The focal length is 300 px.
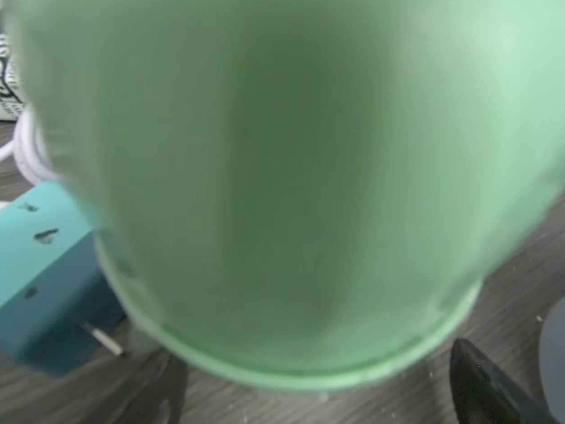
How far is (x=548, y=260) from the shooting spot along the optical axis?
0.132m

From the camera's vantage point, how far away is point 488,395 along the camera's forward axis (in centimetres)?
7.3

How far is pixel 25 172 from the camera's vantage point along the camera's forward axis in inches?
5.20

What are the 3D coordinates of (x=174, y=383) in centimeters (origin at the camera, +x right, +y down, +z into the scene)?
(-3.1, 4.7, 9.7)

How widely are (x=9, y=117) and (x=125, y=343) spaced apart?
124mm

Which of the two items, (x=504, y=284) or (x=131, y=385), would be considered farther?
(x=504, y=284)

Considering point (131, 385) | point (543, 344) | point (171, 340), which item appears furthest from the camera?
point (543, 344)

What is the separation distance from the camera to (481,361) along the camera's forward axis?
0.263 feet

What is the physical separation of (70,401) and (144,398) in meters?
0.032

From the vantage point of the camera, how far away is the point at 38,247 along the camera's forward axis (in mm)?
93

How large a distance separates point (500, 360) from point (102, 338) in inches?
5.39

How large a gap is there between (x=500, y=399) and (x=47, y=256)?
0.121 m

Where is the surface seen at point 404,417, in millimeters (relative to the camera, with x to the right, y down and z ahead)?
(39, 60, 98)

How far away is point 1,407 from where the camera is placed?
0.318ft

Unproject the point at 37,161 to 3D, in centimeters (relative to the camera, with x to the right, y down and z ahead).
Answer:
(-9.2, -1.9, 12.4)

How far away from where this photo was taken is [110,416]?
7.2cm

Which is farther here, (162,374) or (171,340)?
(162,374)

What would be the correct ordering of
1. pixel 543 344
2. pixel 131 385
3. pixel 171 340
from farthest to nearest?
pixel 543 344 → pixel 131 385 → pixel 171 340

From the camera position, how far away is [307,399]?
0.328 ft

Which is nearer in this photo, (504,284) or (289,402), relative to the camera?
(289,402)

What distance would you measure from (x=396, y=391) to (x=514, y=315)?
0.060 metres

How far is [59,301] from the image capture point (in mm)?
90

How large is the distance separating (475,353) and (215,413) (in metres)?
0.077
